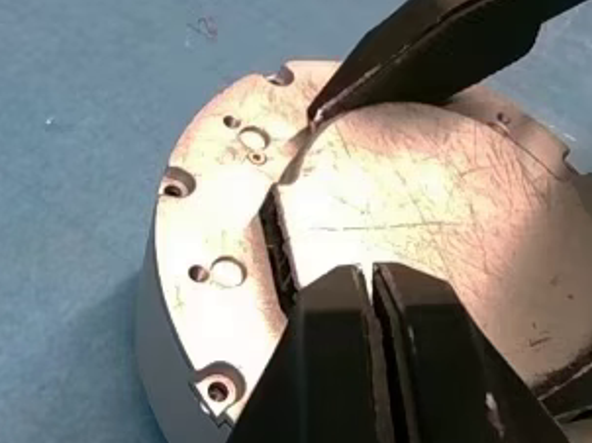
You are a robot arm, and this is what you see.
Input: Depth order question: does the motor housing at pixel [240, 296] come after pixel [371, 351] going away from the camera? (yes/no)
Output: yes
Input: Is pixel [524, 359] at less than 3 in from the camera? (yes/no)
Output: no
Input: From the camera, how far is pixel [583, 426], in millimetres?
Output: Estimated at 114 mm.
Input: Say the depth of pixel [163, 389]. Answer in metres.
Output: Looks like 0.115 m.
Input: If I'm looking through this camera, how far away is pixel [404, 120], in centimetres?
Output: Pixel [404, 120] sits about 14.1 cm away.
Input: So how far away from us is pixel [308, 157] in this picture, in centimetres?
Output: It's roughly 12.8 cm from the lens.
